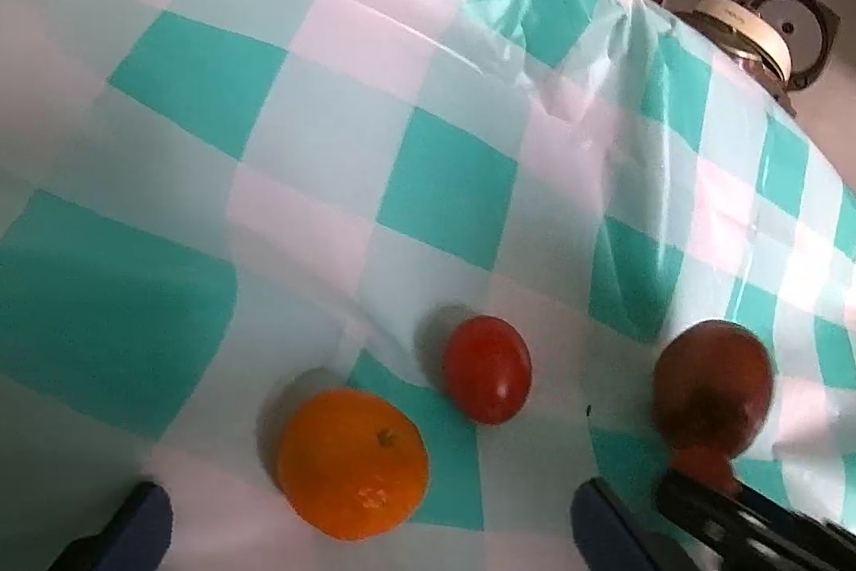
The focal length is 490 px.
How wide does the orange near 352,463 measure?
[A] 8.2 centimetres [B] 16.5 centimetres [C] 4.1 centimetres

[C]

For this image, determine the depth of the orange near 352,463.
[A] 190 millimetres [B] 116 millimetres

[B]

